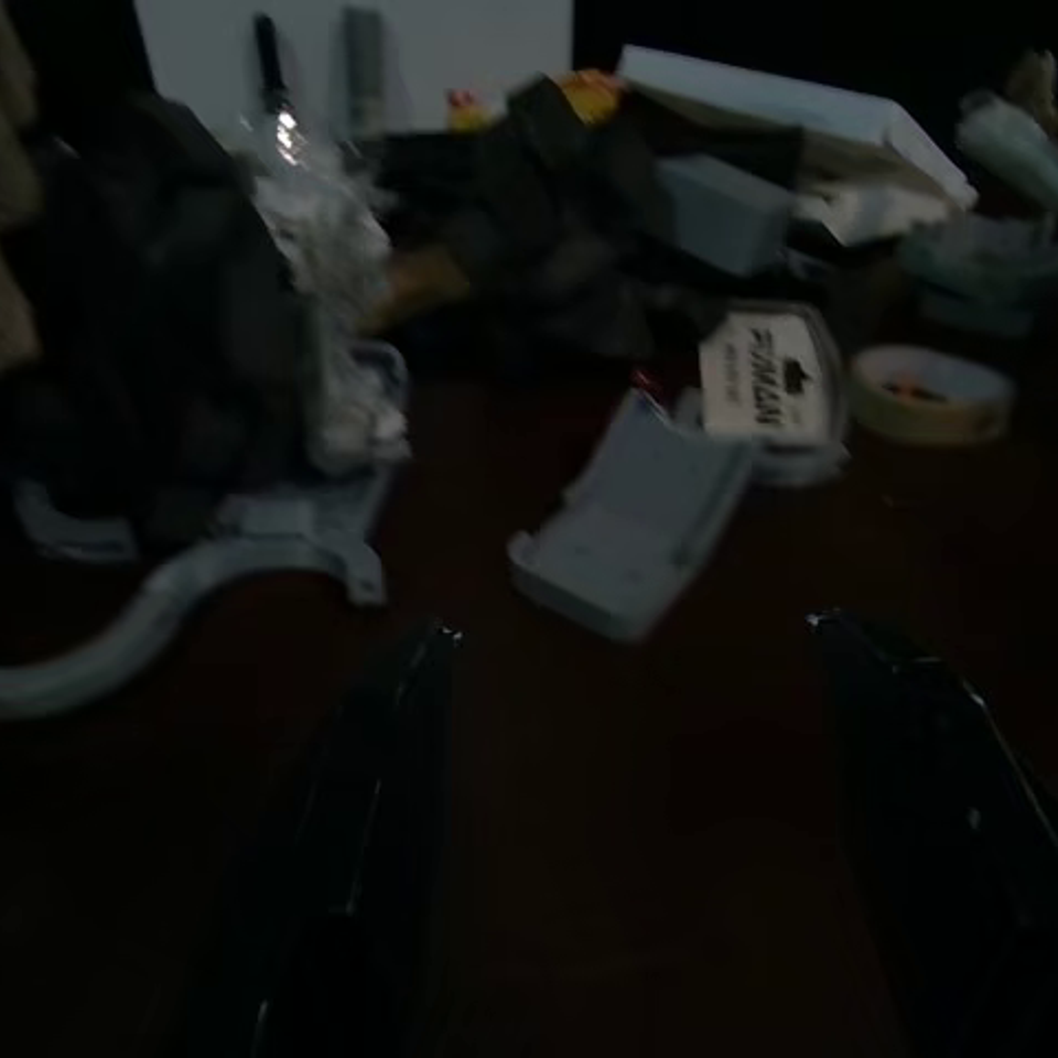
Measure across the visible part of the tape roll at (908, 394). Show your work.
True size ~ 5.9 cm
Endpoints: (852, 390), (1012, 403)
Size in pixels = sqrt((1012 - 852)**2 + (403 - 390)**2) = 161 px
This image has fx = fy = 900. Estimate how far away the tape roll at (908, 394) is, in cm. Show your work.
Depth = focal length * true size / size in pixels = 900 * 5.9 / 161 = 33.0 cm
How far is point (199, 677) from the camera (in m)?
0.246
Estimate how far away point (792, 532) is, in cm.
28.8
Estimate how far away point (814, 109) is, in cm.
47.9
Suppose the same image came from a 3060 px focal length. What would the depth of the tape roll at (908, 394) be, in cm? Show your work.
Depth = focal length * true size / size in pixels = 3060 * 5.9 / 161 = 112.1 cm
